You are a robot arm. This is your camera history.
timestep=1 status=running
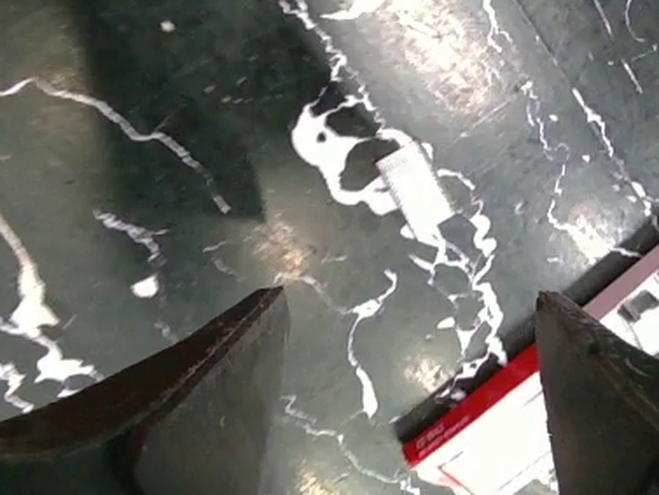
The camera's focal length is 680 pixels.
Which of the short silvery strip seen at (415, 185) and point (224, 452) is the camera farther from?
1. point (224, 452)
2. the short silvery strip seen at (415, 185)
2

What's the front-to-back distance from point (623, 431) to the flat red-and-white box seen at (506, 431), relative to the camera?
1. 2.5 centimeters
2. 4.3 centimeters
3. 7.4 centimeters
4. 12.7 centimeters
4

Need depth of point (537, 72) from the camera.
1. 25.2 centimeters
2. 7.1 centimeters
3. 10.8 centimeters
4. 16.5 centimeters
4

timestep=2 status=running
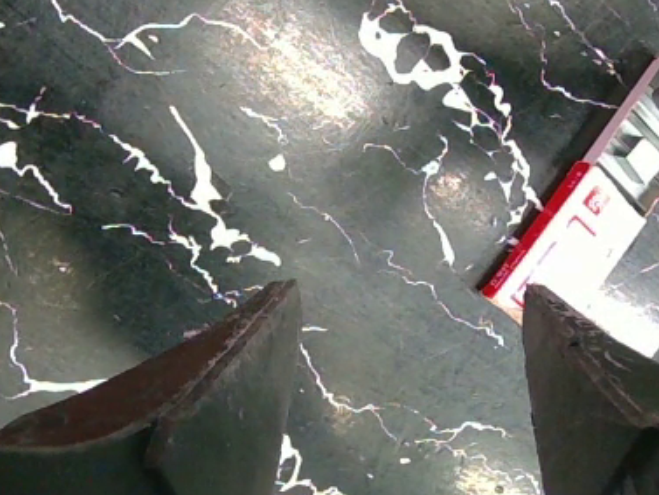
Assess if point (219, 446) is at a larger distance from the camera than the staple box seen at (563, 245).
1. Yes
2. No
2

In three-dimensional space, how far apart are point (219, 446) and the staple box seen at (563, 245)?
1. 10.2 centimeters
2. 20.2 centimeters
2

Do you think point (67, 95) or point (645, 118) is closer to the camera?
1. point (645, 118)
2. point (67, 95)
2

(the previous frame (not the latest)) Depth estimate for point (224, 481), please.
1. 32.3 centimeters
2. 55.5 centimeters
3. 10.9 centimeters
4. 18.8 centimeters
3

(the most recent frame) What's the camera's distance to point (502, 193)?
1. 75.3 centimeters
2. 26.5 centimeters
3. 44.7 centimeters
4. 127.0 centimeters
2

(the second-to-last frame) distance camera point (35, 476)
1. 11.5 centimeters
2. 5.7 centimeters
2

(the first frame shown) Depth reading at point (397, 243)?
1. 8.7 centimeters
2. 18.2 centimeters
2

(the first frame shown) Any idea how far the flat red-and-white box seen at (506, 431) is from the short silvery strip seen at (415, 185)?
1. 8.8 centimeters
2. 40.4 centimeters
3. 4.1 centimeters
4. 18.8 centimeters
1

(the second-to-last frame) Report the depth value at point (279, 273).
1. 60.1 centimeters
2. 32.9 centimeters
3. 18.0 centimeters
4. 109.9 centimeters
3

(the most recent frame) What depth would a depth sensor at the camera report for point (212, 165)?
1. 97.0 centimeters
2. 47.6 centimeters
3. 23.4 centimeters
3

